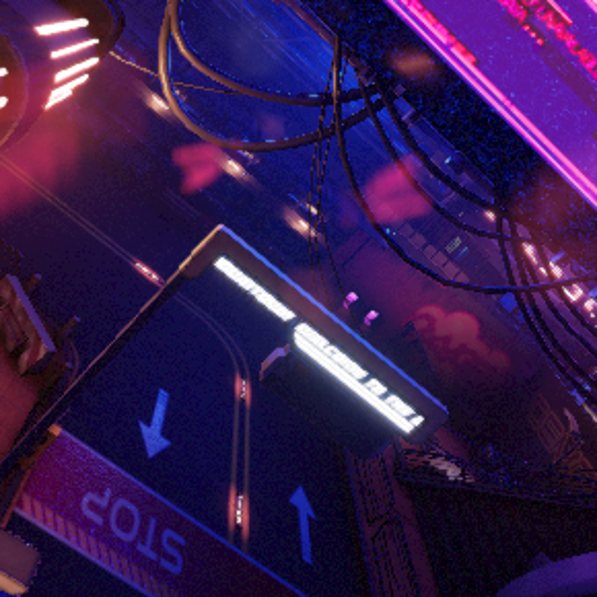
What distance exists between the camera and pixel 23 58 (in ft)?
8.99

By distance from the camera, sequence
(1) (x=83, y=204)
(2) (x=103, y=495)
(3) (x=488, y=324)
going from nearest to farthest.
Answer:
(2) (x=103, y=495) < (1) (x=83, y=204) < (3) (x=488, y=324)

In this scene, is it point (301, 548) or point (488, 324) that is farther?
point (488, 324)

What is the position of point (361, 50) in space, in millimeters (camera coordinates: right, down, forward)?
(1014, -4041, 10141)

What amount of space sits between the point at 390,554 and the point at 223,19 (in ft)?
77.8

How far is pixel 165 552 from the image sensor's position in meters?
16.2

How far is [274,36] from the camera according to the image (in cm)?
2957

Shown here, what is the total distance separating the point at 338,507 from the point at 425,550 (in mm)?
4266

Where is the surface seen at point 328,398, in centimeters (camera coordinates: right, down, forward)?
(50, 160, 1186)

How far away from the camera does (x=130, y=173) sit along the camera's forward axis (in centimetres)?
3026

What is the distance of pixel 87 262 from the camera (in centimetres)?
2236

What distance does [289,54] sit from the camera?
30.0 metres

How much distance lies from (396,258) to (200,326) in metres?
14.8

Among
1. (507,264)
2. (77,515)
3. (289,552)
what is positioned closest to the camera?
(507,264)

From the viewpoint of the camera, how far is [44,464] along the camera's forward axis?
1515 cm

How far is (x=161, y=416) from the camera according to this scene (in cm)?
1957

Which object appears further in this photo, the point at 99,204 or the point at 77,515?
the point at 99,204

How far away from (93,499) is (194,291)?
12453mm

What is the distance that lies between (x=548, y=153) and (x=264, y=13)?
75.0ft

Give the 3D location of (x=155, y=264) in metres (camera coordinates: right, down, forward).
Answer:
(-5.69, -1.51, 26.14)

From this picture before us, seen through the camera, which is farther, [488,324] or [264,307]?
[488,324]

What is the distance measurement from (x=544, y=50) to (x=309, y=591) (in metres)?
15.2

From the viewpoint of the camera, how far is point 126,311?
72.4 ft
